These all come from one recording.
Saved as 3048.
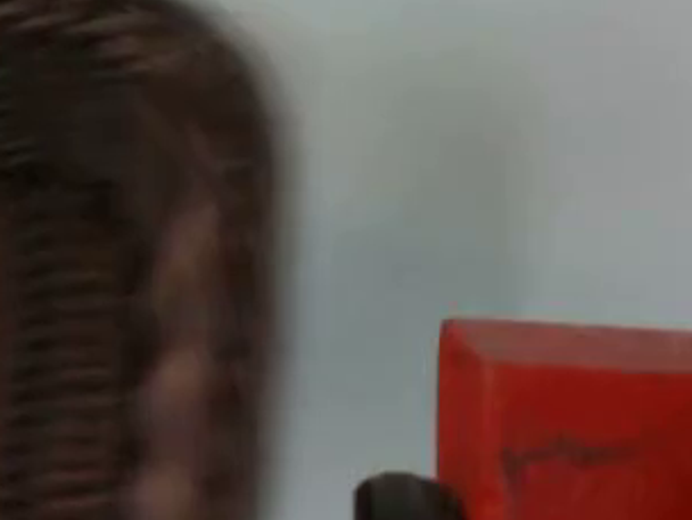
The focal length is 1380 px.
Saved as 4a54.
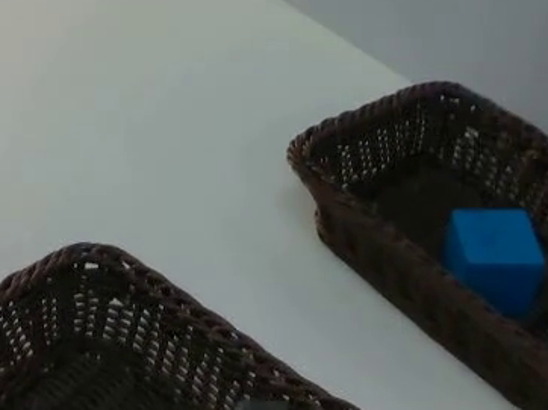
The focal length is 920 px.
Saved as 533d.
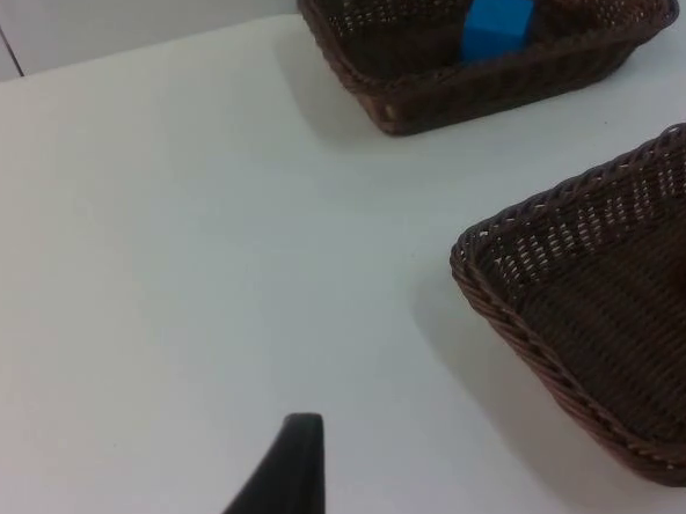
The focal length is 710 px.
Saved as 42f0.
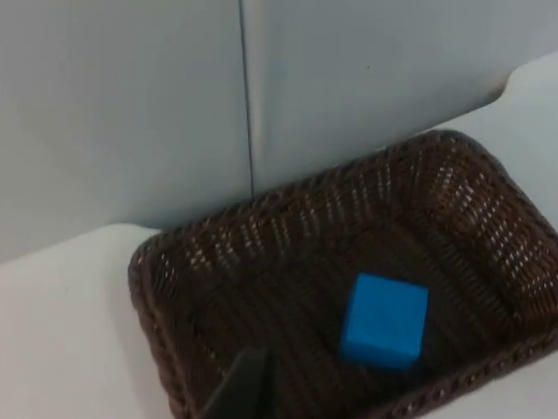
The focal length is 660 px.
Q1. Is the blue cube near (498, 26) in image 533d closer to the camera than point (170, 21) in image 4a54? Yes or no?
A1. Yes

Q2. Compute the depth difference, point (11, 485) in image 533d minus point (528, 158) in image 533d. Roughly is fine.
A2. -160 mm

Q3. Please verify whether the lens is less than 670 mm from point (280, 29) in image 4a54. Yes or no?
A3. No

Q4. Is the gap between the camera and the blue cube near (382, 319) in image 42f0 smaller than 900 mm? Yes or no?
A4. Yes

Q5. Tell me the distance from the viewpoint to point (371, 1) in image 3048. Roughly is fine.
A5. 325 mm

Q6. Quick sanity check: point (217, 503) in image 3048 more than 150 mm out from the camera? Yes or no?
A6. Yes

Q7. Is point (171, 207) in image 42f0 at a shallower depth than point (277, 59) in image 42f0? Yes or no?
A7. No

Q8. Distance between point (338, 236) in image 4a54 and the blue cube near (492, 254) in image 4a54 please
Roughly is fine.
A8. 108 mm

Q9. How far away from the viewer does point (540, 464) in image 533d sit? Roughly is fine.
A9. 413 mm

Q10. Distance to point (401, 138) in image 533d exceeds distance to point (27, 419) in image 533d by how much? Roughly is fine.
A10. 159 mm

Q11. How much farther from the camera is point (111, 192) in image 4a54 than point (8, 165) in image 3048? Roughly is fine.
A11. 383 mm

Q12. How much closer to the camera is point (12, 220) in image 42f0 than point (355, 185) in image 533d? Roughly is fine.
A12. 77 mm

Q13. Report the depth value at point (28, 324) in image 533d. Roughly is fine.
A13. 504 mm

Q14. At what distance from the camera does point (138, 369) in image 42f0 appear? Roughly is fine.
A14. 491 mm

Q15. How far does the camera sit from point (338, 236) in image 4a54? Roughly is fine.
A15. 651 mm

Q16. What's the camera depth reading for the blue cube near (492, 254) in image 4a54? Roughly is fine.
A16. 595 mm

